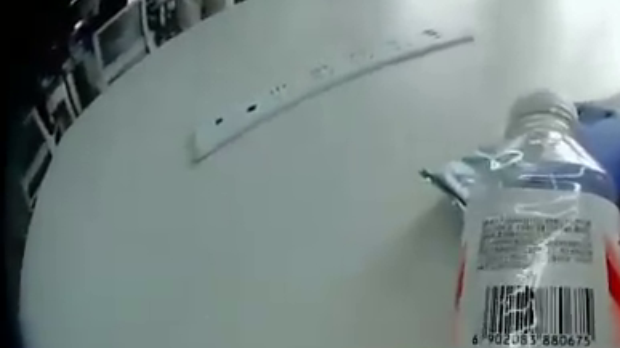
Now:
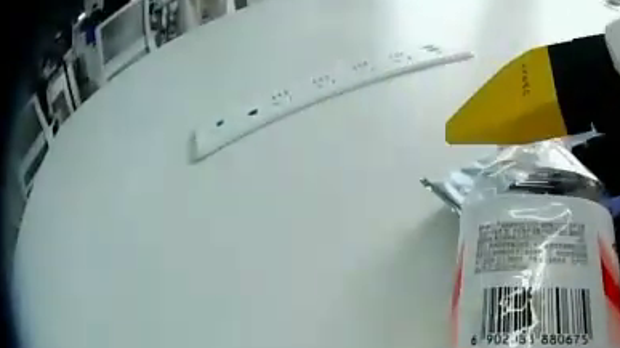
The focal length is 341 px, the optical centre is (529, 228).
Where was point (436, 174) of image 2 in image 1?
[436, 164]
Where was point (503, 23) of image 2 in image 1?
[505, 4]
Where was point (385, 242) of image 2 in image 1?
[386, 236]
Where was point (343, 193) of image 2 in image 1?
[344, 186]
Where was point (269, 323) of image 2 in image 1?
[274, 322]
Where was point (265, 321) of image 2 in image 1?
[270, 320]
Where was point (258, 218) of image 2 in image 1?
[260, 217]
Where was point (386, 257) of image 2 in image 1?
[388, 251]
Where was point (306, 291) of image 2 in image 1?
[309, 288]
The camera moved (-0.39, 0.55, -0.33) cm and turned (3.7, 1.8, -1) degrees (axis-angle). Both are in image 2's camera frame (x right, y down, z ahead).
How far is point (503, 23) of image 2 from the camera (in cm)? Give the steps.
Same point in image 1: (505, 4)
Lens distortion: too large to triangulate
Depth ≈ 43.5 cm
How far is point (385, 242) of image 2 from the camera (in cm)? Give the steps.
Same point in image 1: (386, 236)
Lens distortion: too large to triangulate
Depth ≈ 15.8 cm
